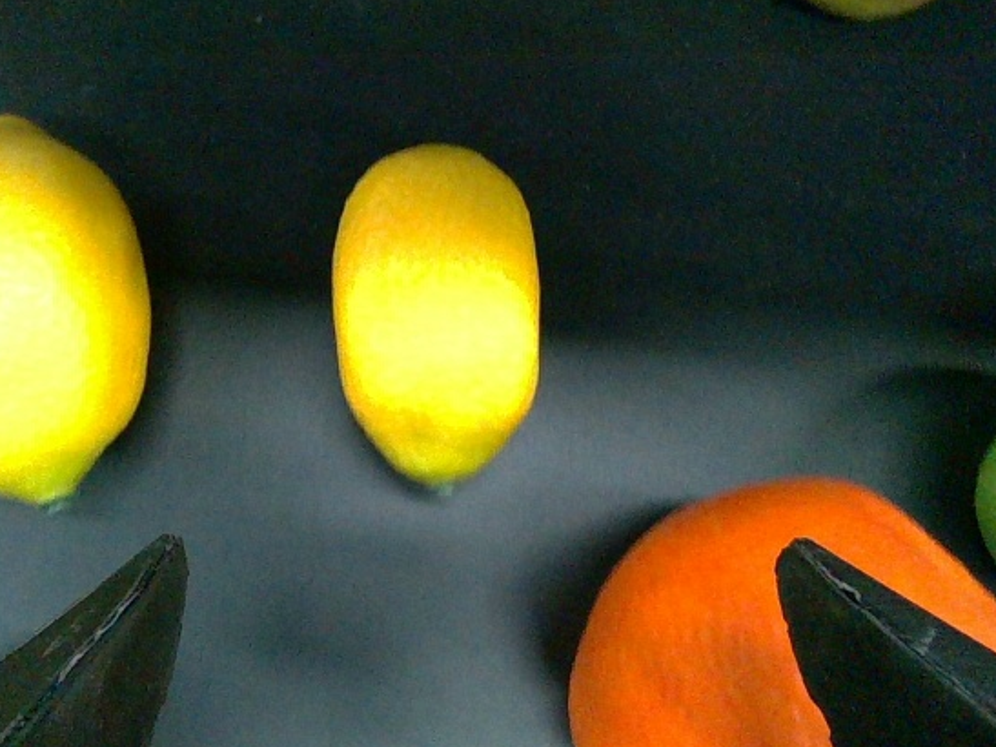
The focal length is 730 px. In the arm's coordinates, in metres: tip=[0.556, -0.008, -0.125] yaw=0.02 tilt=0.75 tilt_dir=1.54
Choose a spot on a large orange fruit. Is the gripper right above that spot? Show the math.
Large orange fruit: pixel (698, 729)
Going straight down, the gripper lands at: (422, 567)
Error right in the picture: about 0.041 m
Error up in the picture: about -0.026 m
Picture right, in the arm's axes = (cos(yaw), sin(yaw)) = (cos(0.02), sin(0.02)) = (1.000, 0.020)
Picture up, in the arm's axes = (-sin(yaw), cos(yaw)) = (-0.020, 1.000)
Move = error right * picture right + error up * picture up = 0.041 * (1.000, 0.020) + (-0.026) * (-0.020, 1.000) = (0.042, -0.025) m
New position = tip + move = (0.556, -0.008) + (0.042, -0.025) = (0.598, -0.033) m
Distance to move = sqrt(0.042^2 + (-0.025)^2) = 0.049 m
Lined up (within 0.02 m)? 0.049 >= 0.02, so no
